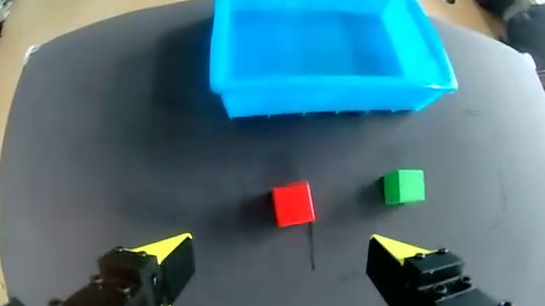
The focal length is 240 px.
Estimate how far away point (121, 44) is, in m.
0.248
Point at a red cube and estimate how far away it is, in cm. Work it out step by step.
Position in the image: (293, 203)
Opposite edges: (288, 184), (296, 224)
Size in the image = sqrt((296 - 288)^2 + (224 - 184)^2) = 41 px
Actual size ≈ 3.3 cm
Depth = focal length * actual size / size in the image = 240 * 3.3 / 41 = 19.3 cm
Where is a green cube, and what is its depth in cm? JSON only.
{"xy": [403, 186], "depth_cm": 19.8}
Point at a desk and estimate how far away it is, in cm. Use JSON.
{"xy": [98, 145], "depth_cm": 21.0}
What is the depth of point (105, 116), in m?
0.220
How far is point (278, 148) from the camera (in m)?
0.227
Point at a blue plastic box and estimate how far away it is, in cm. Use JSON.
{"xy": [325, 102], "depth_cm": 21.7}
